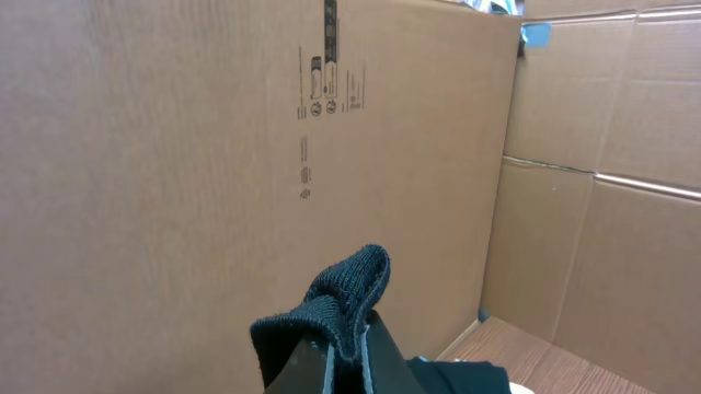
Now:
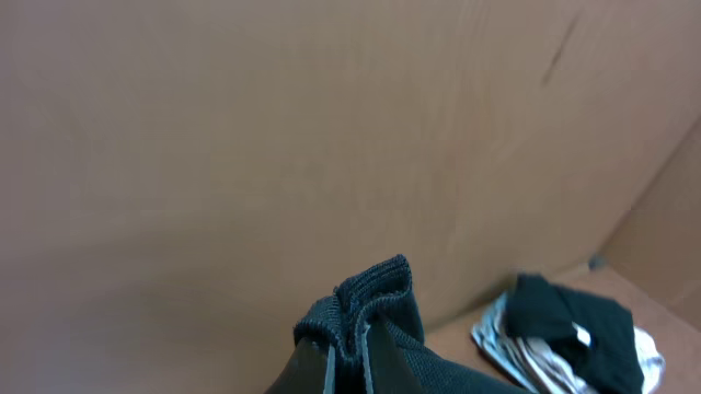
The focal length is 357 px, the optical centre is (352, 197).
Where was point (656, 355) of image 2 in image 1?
out of view
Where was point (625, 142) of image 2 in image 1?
[442, 211]
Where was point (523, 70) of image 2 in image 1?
[267, 198]
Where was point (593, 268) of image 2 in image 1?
[482, 322]
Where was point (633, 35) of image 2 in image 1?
[383, 134]
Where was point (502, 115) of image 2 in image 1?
[268, 241]
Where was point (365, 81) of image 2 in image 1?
[25, 280]
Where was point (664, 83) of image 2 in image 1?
[445, 158]
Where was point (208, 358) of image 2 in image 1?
out of view
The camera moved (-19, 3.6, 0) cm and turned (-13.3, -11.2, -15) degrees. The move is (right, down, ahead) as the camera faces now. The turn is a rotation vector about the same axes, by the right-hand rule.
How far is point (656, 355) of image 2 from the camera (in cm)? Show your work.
In image 1: out of view, so can't triangulate
Depth by eye ≈ 64.4 cm
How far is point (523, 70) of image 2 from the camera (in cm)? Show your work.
In image 1: (267, 198)
Lens distortion: small
Without the rotation = (267, 198) rotated by (13.3, 11.2, 15) degrees = (350, 102)
Parallax in x = 350 − 523 = -173 px
Pixels from centre = 350 − 352 = -2 px
Depth = (focal length × move right − pixels from centre × move ahead) ÷ parallax = (357 × (-19) − (-2) × 0) ÷ (-173) = (-6783 − 0) ÷ (-173) = -6783 ÷ (-173) = 39.2 cm
